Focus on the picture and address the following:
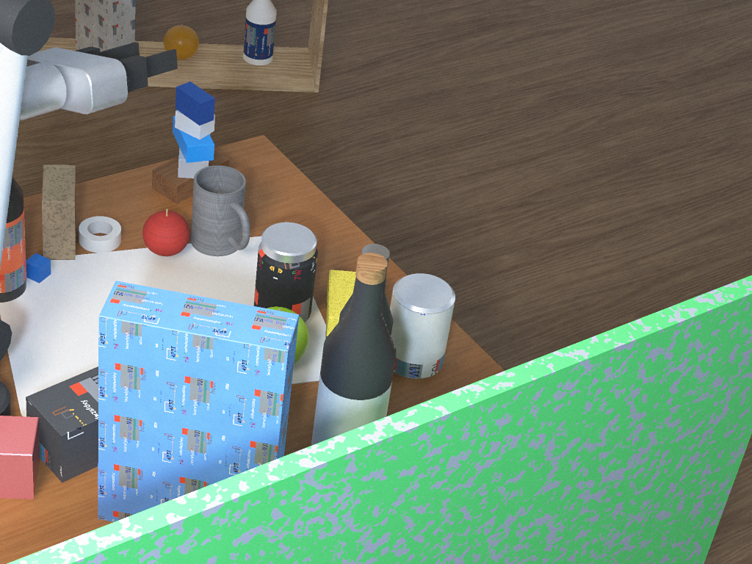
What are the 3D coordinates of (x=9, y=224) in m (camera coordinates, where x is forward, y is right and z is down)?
(1.792, -0.430, -0.068)

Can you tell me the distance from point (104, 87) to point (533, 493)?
24.01 inches

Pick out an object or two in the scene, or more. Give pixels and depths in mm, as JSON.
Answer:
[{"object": "block", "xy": [194, 103], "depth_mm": 1998}, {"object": "box", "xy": [59, 211], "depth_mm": 1887}]

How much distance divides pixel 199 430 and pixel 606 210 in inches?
74.14

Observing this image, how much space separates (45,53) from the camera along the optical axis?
1.62 m

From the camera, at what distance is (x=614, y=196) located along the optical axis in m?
3.29

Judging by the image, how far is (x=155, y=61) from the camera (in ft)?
5.45

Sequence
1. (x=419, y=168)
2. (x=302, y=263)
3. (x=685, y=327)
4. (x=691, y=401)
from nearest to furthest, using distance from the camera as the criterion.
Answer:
1. (x=685, y=327)
2. (x=691, y=401)
3. (x=302, y=263)
4. (x=419, y=168)

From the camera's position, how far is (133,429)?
151.5cm

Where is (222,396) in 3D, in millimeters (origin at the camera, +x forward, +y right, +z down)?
(1470, -148, 110)

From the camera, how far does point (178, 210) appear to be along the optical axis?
2.05 meters

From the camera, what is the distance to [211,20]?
3.68 metres

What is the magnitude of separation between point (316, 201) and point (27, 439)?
0.64 meters

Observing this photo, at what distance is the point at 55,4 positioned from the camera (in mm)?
3662

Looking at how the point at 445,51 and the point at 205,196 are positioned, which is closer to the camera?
the point at 205,196

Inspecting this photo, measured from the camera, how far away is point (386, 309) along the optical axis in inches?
65.99

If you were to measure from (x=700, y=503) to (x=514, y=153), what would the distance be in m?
1.87

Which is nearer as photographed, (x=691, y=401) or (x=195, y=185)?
(x=691, y=401)
